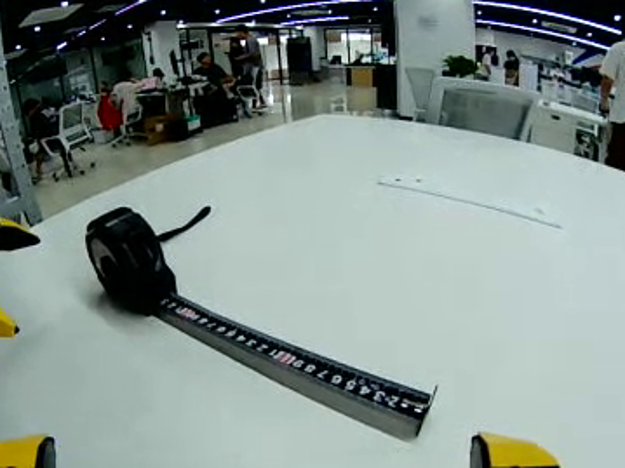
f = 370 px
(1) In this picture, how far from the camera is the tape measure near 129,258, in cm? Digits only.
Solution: 28.6
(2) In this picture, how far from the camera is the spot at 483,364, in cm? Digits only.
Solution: 24.1
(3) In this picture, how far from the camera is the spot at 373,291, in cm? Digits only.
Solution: 32.5
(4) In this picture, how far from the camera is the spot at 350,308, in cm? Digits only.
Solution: 30.4
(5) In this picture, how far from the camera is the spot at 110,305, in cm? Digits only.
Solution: 31.0
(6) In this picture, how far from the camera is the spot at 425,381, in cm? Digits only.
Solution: 23.0
